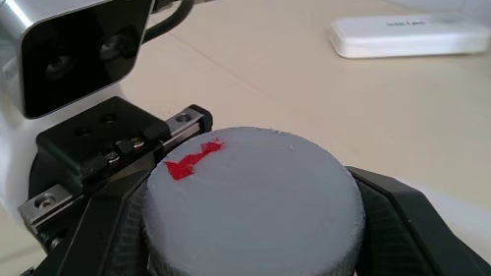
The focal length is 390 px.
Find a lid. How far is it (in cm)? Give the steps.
Position in the image: (251, 211)
Edge pixels: (145, 222), (363, 222)
Size in the image = 363 - 145 = 218 px
Real size: about 4.6 cm
Distance from the camera = focal length * real size / size in the image = 390 * 4.6 / 218 = 8.2 cm
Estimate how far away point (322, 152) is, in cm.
9.5
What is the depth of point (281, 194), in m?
0.085
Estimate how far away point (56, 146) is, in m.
0.129
